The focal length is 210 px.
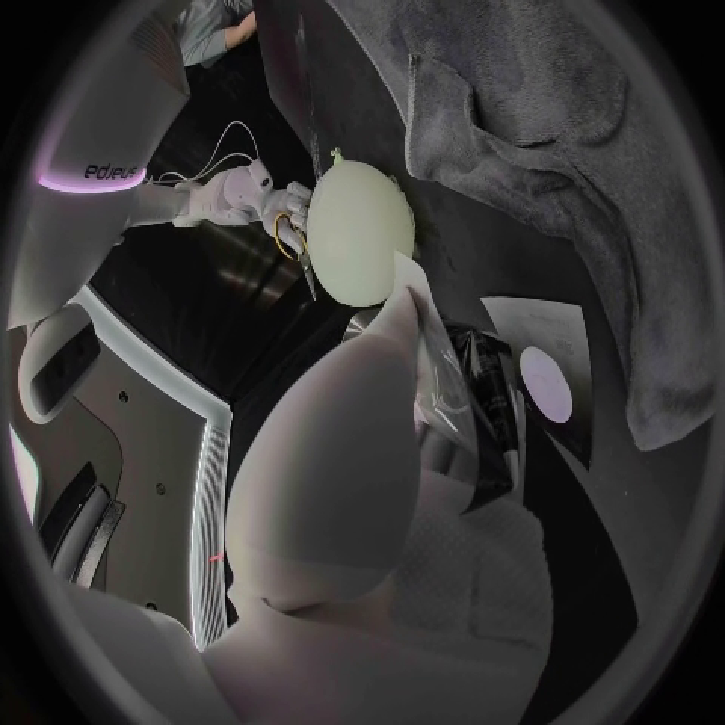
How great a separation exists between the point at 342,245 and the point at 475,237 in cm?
15.9

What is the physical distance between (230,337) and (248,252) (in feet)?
1.66

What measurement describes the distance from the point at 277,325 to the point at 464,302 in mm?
1374

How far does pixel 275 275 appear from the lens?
124.0 centimetres

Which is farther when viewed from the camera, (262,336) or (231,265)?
(262,336)

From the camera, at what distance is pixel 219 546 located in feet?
2.81

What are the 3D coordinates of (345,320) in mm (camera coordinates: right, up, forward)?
(-106, 180, 1130)

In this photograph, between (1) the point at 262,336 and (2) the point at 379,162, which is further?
(1) the point at 262,336

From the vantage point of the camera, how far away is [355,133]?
24.4 cm

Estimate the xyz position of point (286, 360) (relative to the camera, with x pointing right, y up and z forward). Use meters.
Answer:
(-0.528, 0.005, 1.332)

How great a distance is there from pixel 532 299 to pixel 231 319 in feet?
5.04

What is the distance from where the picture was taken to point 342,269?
0.26 meters

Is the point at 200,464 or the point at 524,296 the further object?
the point at 200,464

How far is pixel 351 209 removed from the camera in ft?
0.75

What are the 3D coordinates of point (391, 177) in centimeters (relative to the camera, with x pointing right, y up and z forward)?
(4.0, 21.0, 24.7)

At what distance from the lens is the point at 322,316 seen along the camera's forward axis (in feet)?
4.25

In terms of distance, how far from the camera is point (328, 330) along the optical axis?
1188mm

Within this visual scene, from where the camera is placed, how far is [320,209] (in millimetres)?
234

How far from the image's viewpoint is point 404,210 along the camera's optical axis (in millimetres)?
246

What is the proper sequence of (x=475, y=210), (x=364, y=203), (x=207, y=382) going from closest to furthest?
(x=475, y=210), (x=364, y=203), (x=207, y=382)

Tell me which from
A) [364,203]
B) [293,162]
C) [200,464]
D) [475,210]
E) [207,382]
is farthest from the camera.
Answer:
[207,382]

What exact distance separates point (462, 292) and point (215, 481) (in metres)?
1.59

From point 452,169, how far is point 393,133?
0.309 ft
